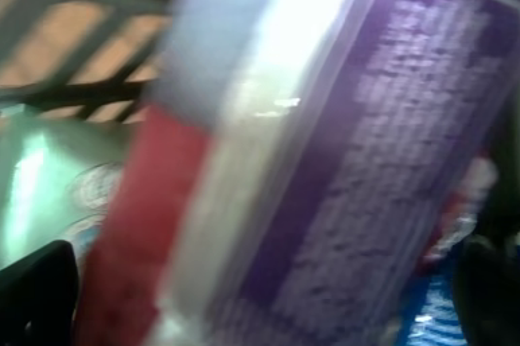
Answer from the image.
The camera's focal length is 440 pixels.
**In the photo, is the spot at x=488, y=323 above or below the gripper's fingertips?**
In the photo, the spot at x=488, y=323 is below the gripper's fingertips.

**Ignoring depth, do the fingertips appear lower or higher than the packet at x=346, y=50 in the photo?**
In the photo, the fingertips appear lower than the packet at x=346, y=50.

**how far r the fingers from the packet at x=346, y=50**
I'd put it at 56mm.

